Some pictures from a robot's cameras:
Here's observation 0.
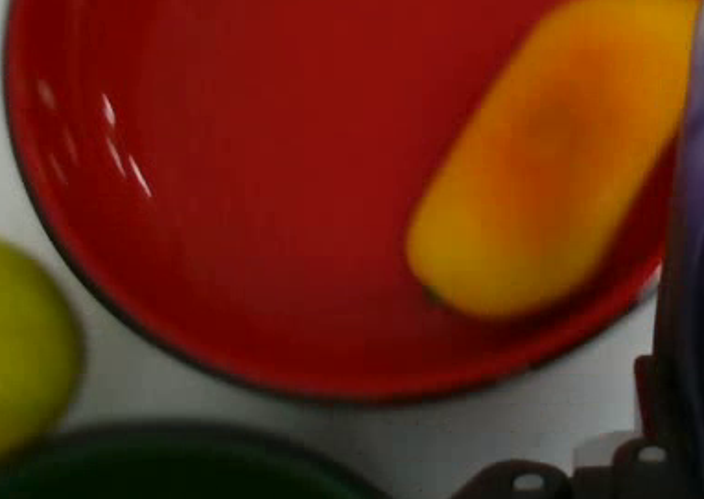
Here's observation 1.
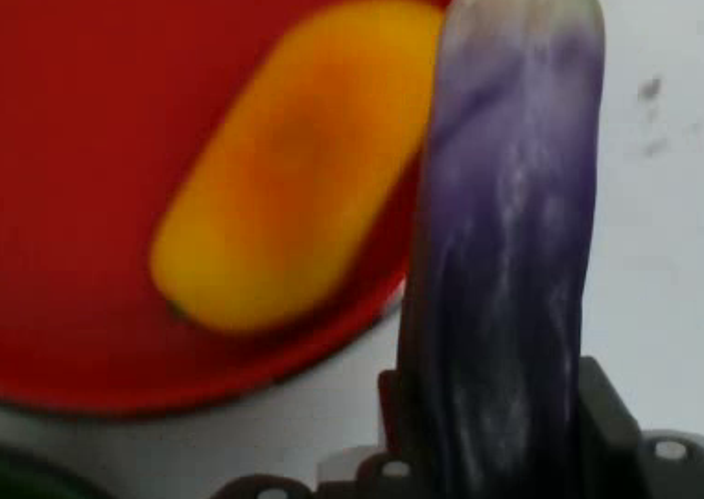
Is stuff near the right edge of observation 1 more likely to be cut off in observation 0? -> Yes.
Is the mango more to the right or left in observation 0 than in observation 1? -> Right.
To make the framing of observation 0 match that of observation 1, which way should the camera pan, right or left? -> Right.
